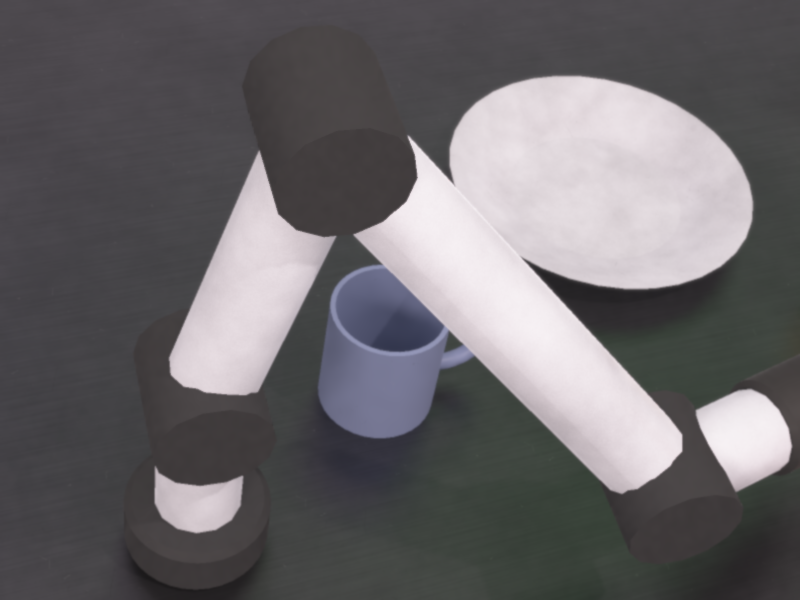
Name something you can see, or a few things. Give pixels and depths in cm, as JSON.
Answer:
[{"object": "mug", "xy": [374, 376], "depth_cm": 84.6}]

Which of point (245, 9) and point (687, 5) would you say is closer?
point (245, 9)

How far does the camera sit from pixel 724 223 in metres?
1.04

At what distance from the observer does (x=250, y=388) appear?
0.70 m

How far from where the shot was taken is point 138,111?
1.06 m

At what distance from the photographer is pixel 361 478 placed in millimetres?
867

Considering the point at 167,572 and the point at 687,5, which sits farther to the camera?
the point at 687,5

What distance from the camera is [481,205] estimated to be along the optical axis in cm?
101.6

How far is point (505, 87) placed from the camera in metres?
1.10

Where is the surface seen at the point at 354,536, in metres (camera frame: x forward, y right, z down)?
(0.839, -0.027, 0.138)

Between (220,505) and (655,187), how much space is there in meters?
0.46

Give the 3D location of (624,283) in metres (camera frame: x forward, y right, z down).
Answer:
(0.976, 0.152, -0.011)

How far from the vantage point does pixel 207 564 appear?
0.78 m

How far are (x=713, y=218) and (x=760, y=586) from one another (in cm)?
30.1

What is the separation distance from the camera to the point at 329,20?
1.17 m

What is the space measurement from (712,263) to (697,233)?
0.05 m

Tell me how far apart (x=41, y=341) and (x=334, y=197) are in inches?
14.45

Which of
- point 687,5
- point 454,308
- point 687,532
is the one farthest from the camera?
point 687,5
